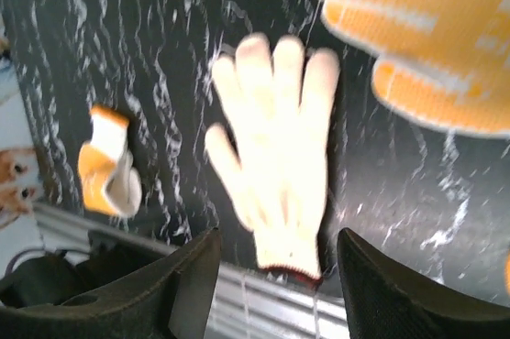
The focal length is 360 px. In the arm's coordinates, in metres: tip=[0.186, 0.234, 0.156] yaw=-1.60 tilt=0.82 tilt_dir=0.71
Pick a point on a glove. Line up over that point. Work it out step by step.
Glove: at (275, 180)
Spot straight below the gripper: (397, 171)
Offset right in the image ≈ -0.103 m
Offset up in the image ≈ -0.022 m
Image right, in the arm's axes = (cos(yaw), sin(yaw)) = (cos(-1.60), sin(-1.60)) = (-0.029, -1.000)
Image up, in the arm's axes = (-sin(yaw), cos(yaw)) = (1.000, -0.029)
Move = offset right × image right + offset up × image up = -0.103 × (-0.029, -1.000) + (-0.022) × (1.000, -0.029) = (-0.019, 0.104) m
New position = tip + move = (0.186, 0.234) + (-0.019, 0.104) = (0.167, 0.338) m
Distance to move = √((-0.019)² + 0.104²) = 0.106 m
Lined up already (within 0.02 m)? 0.106 ≥ 0.02, so no
